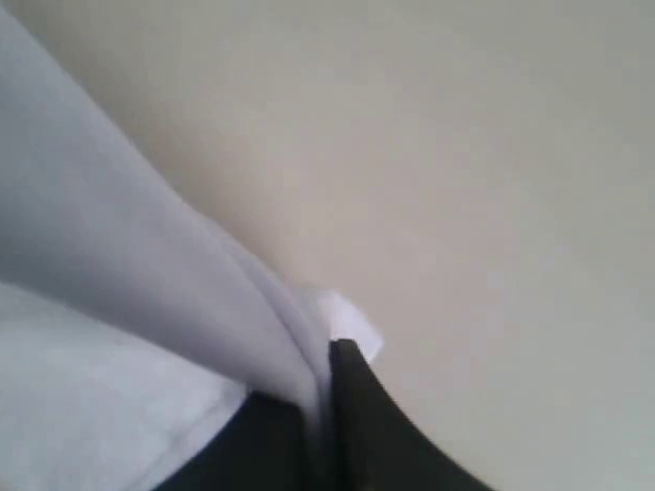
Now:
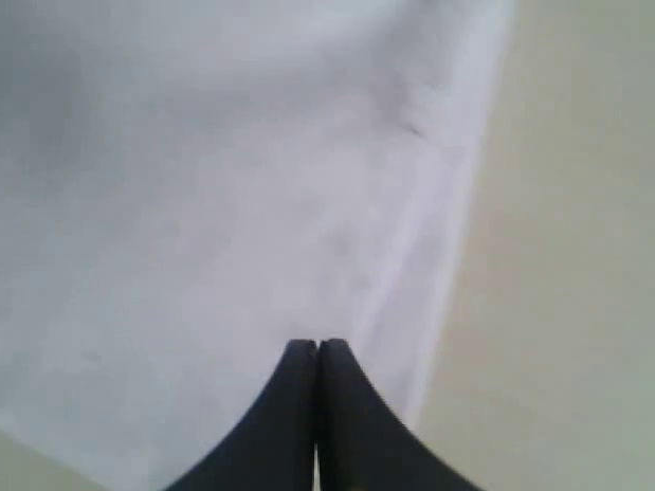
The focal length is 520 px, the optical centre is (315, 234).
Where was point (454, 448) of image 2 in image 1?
[365, 254]
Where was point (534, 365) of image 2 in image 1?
[429, 204]
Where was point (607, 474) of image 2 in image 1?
[464, 283]
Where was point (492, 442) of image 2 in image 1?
[392, 253]
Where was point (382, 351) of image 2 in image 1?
[328, 180]
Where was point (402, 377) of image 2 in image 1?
[339, 200]
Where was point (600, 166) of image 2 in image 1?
[492, 83]
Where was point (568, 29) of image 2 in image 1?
out of view
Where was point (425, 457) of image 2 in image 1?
on the gripper
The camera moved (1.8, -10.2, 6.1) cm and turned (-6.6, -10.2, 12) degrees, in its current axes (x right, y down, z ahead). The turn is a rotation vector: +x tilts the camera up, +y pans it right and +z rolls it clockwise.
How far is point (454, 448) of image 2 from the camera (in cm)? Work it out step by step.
In image 1: (365, 254)
Lens distortion: small
Without the rotation = (365, 254) rotated by (6.6, 10.2, -12) degrees = (458, 173)
Parallax in y = 173 − 448 = -275 px
Pixels from centre = 173 − 234 = -61 px
Depth = (focal length × move down − pixels from centre × move ahead) ÷ parallax = (520 × (-10.2) − (-61) × 6.1) ÷ (-275) = (-5304 − (-372.1)) ÷ (-275) = -4931.9 ÷ (-275) = 17.9 cm
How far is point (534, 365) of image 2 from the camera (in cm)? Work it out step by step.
In image 1: (429, 204)
Lens distortion: small
Without the rotation = (429, 204) rotated by (6.6, 10.2, -12) degrees = (517, 105)
Parallax in y = 105 − 365 = -260 px
Pixels from centre = 105 − 234 = -129 px
Depth = (focal length × move down − pixels from centre × move ahead) ÷ parallax = (520 × (-10.2) − (-129) × 6.1) ÷ (-260) = (-5304 − (-786.9)) ÷ (-260) = -4517.1 ÷ (-260) = 17.4 cm
